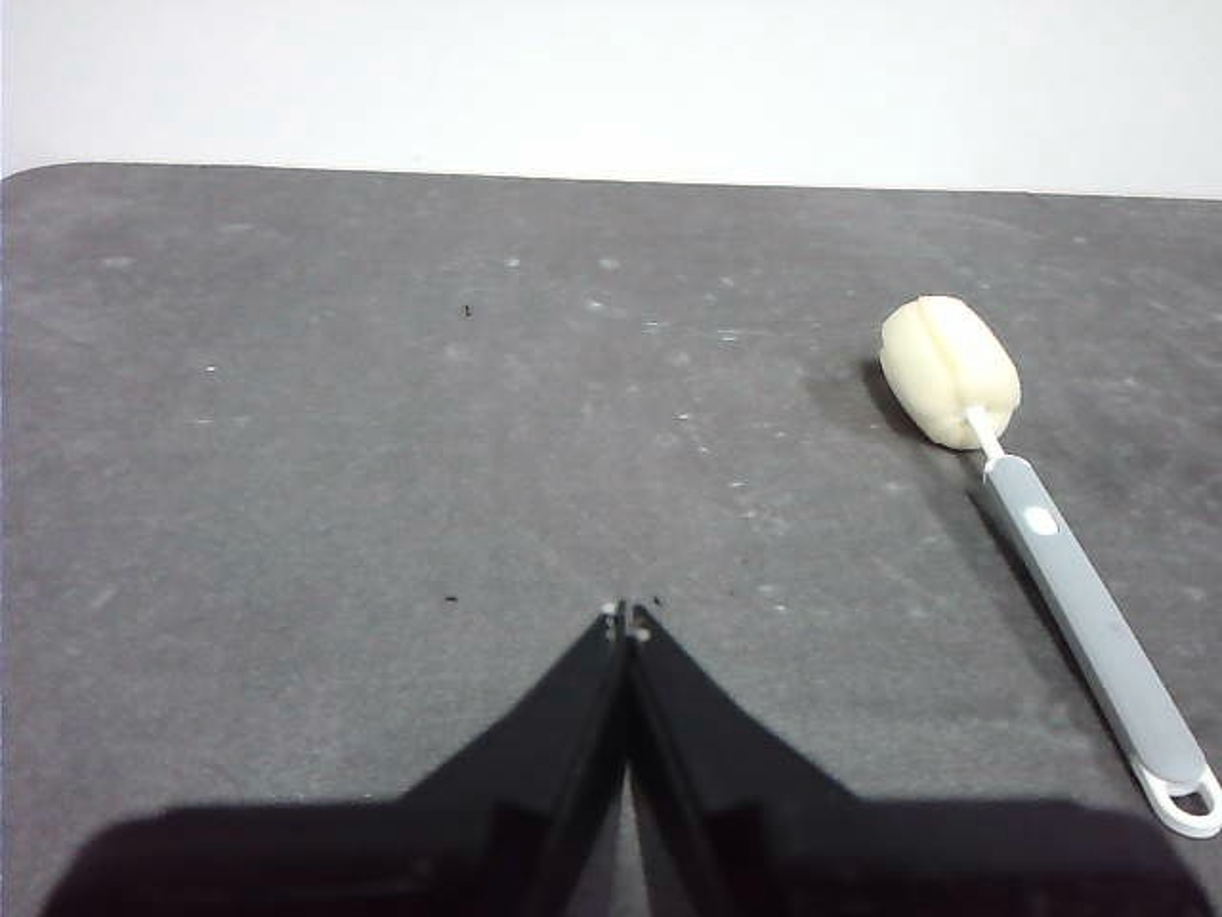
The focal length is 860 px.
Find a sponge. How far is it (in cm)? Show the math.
Location: (948, 363)
Edges: (904, 405), (996, 336)
Size in pixels = sqrt((996 - 904)**2 + (405 - 336)**2) = 115 px
True size ~ 5.2 cm
Distance = focal length * true size / size in pixels = 860 * 5.2 / 115 = 38.9 cm
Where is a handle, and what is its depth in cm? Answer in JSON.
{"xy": [1169, 765], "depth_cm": 25.5}
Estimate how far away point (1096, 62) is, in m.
0.732
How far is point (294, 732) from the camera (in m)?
0.254
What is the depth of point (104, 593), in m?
0.296
